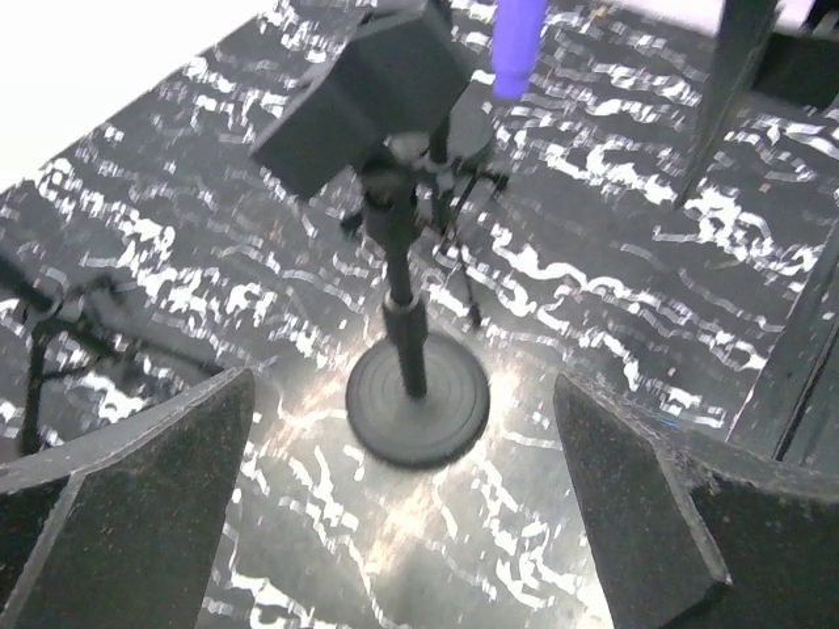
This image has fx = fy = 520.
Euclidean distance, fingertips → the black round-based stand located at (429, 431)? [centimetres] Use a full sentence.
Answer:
Distance from the claw tips to the black round-based stand located at (429, 431) is estimated at 23.9 centimetres.
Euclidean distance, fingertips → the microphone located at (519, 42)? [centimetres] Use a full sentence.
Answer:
Distance from the claw tips to the microphone located at (519, 42) is estimated at 28.2 centimetres.
